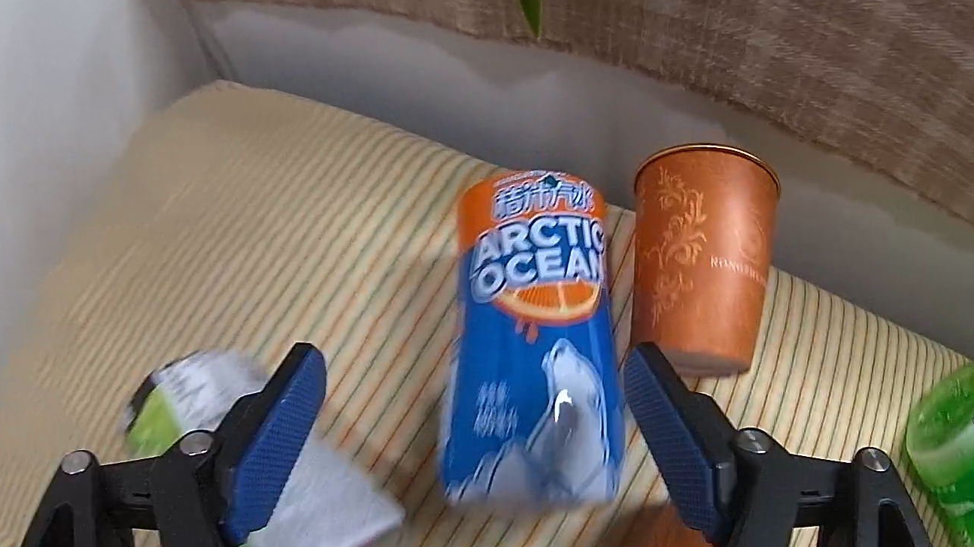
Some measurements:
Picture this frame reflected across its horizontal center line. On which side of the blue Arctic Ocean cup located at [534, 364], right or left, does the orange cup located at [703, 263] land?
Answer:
right
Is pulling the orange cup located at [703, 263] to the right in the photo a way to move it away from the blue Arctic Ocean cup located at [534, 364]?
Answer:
yes
